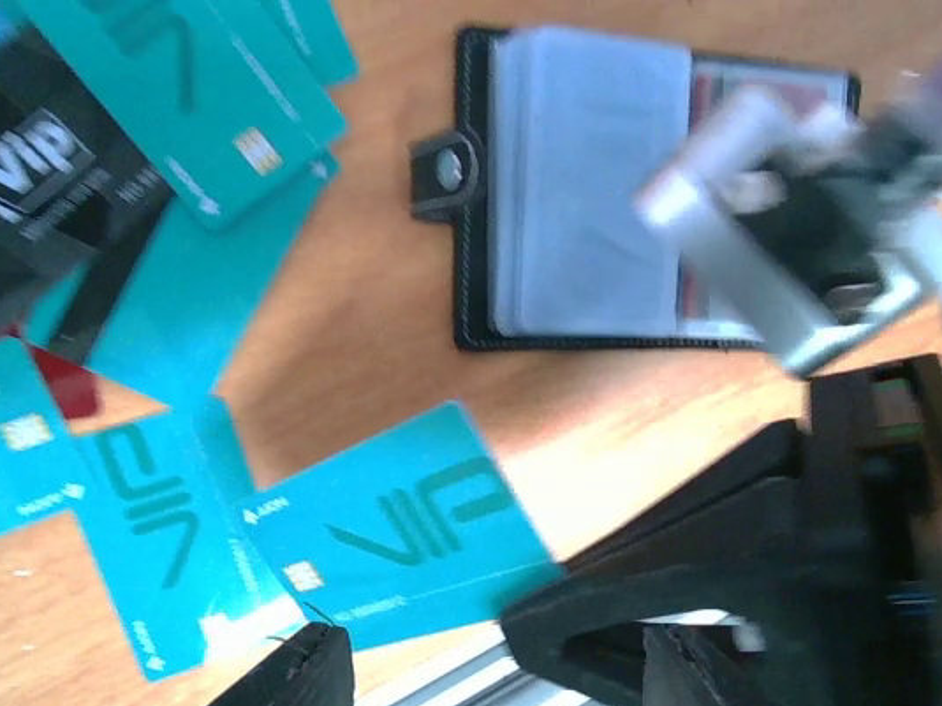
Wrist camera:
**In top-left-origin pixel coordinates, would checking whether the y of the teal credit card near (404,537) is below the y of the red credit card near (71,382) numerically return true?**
no

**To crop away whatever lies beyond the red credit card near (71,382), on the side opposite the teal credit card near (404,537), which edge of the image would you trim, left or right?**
left

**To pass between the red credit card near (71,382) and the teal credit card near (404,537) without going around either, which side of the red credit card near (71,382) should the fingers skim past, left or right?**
right

